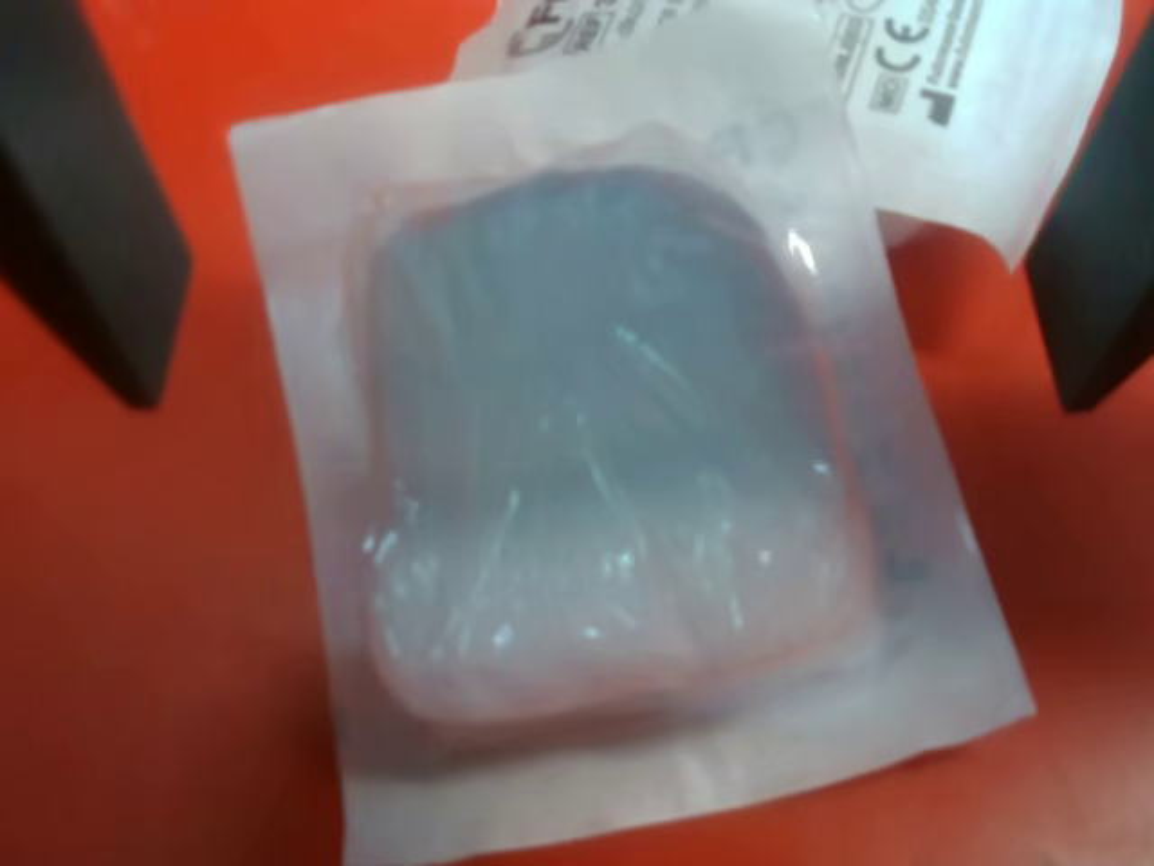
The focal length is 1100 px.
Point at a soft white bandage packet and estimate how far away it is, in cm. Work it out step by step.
Position in the image: (366, 190)
Edge pixels: (515, 76), (696, 814)
Size in pixels = √((696 − 515)² + (814 − 76)²) = 760 px
Real size ≈ 8.7 cm
Depth = focal length × real size / size in pixels = 1100 × 8.7 / 760 = 12.6 cm
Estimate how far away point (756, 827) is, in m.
0.11
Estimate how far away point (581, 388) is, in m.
0.10
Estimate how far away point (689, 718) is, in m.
0.11
